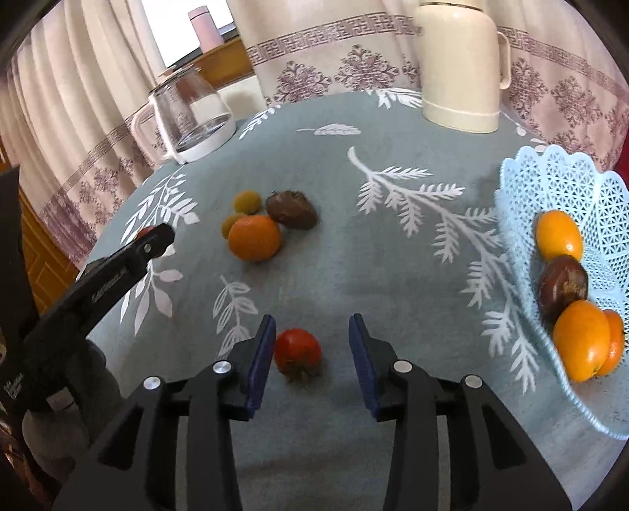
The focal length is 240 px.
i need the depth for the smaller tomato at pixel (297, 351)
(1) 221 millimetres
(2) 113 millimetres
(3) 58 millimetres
(2)
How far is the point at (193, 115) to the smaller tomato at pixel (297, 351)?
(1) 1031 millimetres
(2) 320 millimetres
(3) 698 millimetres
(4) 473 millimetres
(4)
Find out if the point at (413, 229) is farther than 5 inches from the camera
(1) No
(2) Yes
(2)
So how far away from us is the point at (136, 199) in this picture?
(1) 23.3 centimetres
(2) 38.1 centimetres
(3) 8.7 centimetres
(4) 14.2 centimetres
(2)
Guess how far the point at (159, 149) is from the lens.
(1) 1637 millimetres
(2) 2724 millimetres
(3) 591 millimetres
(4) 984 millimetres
(3)
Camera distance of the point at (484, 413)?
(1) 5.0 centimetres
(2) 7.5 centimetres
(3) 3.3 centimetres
(1)
